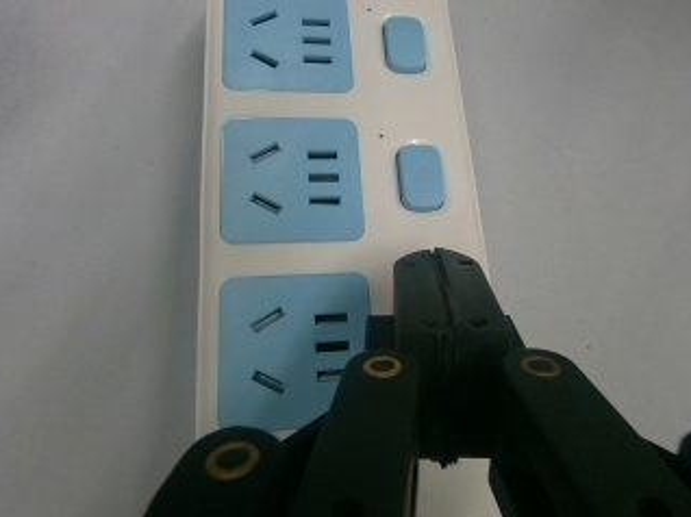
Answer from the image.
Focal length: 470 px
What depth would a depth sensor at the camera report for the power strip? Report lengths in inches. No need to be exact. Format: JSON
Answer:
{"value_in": 5}
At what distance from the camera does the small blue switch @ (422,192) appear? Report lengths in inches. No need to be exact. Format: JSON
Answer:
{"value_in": 5}
